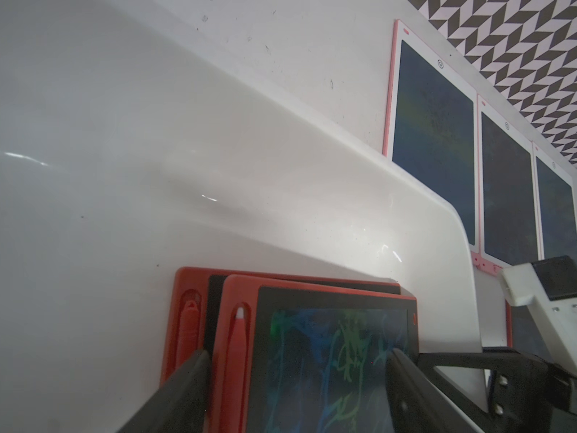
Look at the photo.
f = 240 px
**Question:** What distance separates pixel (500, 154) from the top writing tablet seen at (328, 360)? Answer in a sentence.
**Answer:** Measured point to point, pixel (500, 154) and the top writing tablet seen at (328, 360) are 51.2 cm apart.

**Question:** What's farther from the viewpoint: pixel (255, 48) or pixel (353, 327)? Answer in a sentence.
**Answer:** As for pixel (255, 48) and pixel (353, 327), the farther away is pixel (255, 48).

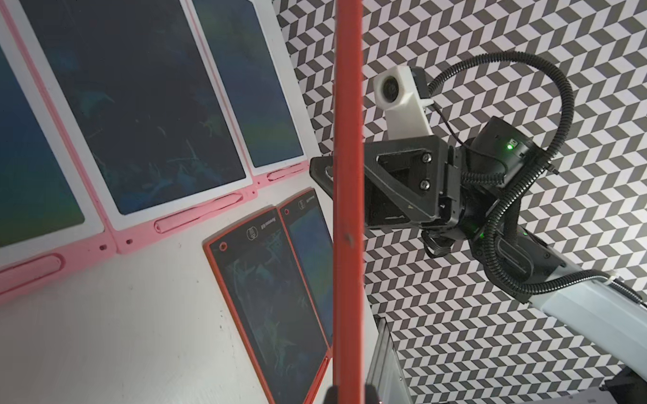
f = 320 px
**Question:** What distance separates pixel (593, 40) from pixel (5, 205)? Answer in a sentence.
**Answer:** Measured point to point, pixel (593, 40) and pixel (5, 205) are 76.7 cm apart.

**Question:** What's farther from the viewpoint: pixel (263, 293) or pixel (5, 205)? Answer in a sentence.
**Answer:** As for pixel (263, 293) and pixel (5, 205), the farther away is pixel (263, 293).

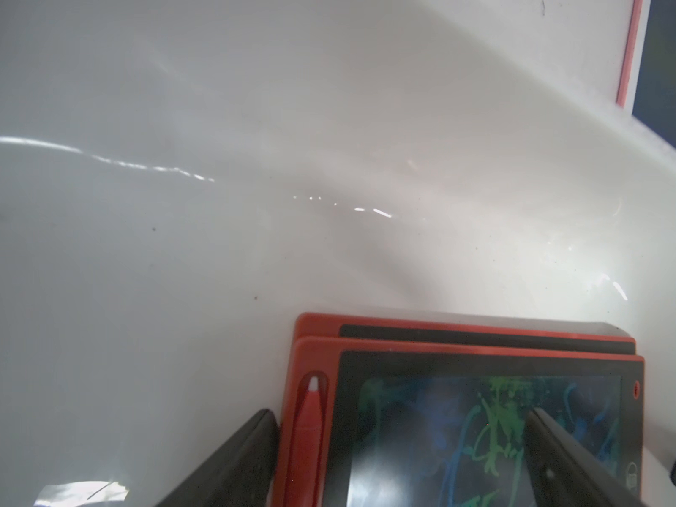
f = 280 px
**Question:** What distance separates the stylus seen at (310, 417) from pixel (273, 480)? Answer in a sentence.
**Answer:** Measured point to point, the stylus seen at (310, 417) and pixel (273, 480) are 2.0 cm apart.

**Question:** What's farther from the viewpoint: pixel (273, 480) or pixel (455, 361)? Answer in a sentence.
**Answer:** As for pixel (273, 480) and pixel (455, 361), the farther away is pixel (455, 361).

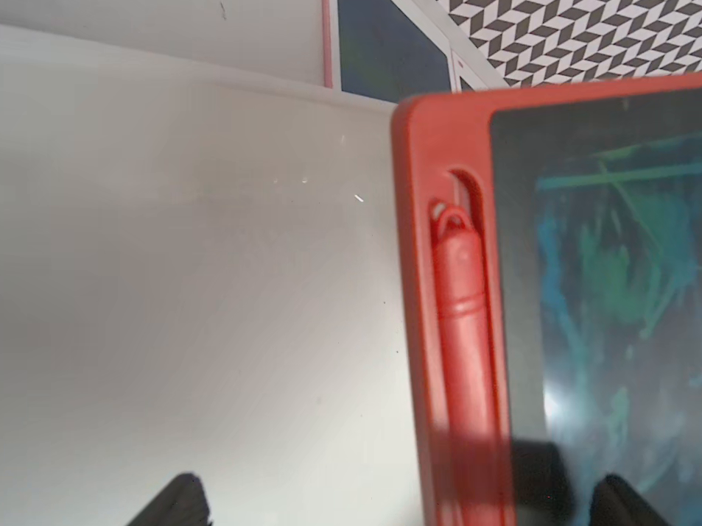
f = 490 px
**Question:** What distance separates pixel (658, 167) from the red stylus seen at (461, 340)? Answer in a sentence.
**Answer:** Measured point to point, pixel (658, 167) and the red stylus seen at (461, 340) are 6.5 cm apart.

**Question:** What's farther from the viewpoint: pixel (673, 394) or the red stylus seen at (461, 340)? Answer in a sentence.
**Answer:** As for pixel (673, 394) and the red stylus seen at (461, 340), the farther away is pixel (673, 394).

